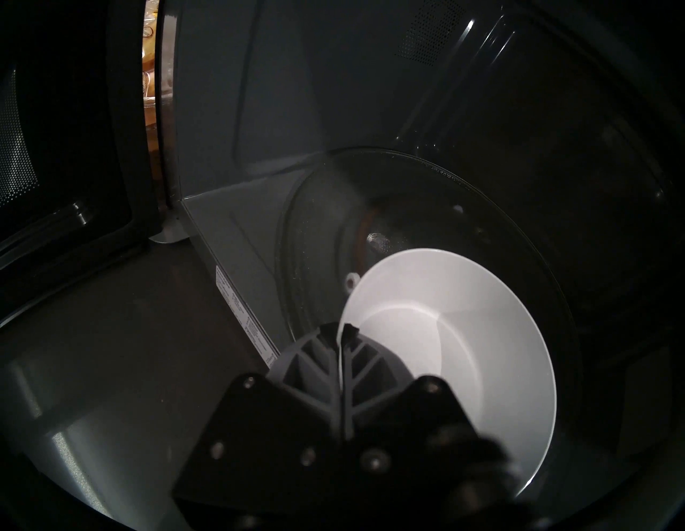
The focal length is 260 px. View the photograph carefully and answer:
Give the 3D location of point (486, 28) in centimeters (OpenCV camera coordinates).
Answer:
(16.2, -25.4, 23.0)

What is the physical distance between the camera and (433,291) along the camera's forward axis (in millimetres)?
162

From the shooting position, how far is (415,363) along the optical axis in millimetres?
156

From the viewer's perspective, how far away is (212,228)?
176 millimetres

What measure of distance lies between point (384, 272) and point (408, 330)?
0.05 meters

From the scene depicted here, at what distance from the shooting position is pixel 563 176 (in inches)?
10.58

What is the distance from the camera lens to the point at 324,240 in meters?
0.19

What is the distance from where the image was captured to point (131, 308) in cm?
16.6

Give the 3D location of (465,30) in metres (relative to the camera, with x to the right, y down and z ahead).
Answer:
(0.130, -0.235, 0.222)

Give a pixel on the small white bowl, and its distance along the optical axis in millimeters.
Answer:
(482, 333), 157 millimeters

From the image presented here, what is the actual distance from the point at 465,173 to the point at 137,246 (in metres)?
0.39

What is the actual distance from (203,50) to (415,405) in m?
0.17

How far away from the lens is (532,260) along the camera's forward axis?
298mm

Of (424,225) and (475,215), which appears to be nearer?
(424,225)

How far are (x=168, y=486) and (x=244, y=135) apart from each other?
23.1 cm

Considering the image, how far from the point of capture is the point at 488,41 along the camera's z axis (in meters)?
0.25

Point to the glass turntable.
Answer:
(408, 193)

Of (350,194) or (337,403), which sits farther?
(350,194)

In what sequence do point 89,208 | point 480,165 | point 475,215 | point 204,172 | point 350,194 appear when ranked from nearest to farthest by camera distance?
point 89,208 < point 204,172 < point 350,194 < point 475,215 < point 480,165
